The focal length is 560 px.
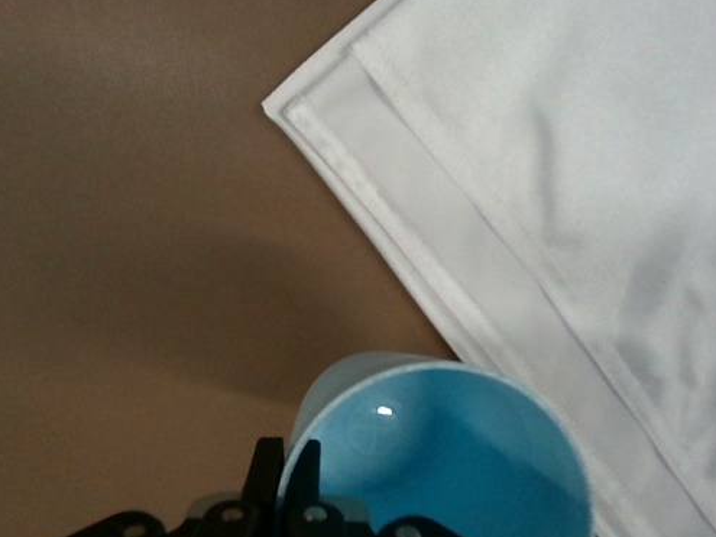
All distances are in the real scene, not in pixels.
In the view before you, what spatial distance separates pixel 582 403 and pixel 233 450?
170 mm

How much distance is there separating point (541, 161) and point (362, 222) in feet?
0.276

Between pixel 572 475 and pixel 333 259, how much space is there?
0.142 metres

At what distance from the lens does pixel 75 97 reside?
24.9 centimetres

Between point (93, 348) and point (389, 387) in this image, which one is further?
point (93, 348)

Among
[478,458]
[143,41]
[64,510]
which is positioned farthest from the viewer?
[64,510]

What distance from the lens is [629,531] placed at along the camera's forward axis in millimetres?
276

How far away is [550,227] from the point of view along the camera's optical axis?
25.9 cm

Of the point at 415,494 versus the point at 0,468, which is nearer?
the point at 415,494

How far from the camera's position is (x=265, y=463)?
14.2 centimetres

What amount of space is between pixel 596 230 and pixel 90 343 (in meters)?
0.247

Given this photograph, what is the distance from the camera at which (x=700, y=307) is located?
26.5 centimetres

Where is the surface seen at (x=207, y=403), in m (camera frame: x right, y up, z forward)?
(-0.075, -0.067, 0.273)

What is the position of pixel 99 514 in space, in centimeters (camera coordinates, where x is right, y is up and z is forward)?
(-13.7, -13.0, 28.5)

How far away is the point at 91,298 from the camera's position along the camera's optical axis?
0.266m

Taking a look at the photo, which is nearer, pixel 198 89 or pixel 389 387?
pixel 389 387

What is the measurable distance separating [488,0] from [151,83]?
0.152m

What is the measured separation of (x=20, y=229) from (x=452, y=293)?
20.8cm

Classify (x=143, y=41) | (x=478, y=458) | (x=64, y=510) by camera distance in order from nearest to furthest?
1. (x=478, y=458)
2. (x=143, y=41)
3. (x=64, y=510)

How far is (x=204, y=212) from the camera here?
0.257 meters

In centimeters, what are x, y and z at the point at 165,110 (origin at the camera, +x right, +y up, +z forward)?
(-8.8, 7.2, 25.0)

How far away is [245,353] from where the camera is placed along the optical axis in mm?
269

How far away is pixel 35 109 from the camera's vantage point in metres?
0.250
